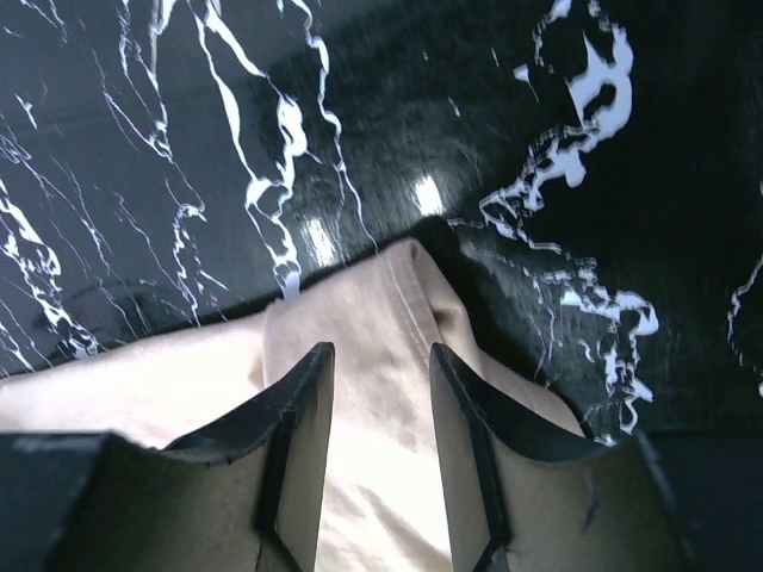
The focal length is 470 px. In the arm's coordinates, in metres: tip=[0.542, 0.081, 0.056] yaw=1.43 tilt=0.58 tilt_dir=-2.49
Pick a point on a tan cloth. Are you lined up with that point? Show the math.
Tan cloth: pixel (152, 390)
Spot straight below the gripper: (407, 319)
Gap right in the picture ≈ -0.174 m
Gap up in the picture ≈ -0.098 m
Picture right, in the arm's axes = (cos(yaw), sin(yaw)) = (cos(1.43), sin(1.43)) = (0.140, 0.990)
Picture up, in the arm's axes = (-sin(yaw), cos(yaw)) = (-0.990, 0.140)
Move = gap right × picture right + gap up × picture up = -0.174 × (0.140, 0.990) + (-0.098) × (-0.990, 0.140) = (0.073, -0.186) m
New position = tip + move = (0.542, 0.081) + (0.073, -0.186) = (0.615, -0.105) m
Distance to move = √(0.073² + (-0.186)²) = 0.200 m
Lined up (within 0.02 m)? 0.200 ≥ 0.02, so no
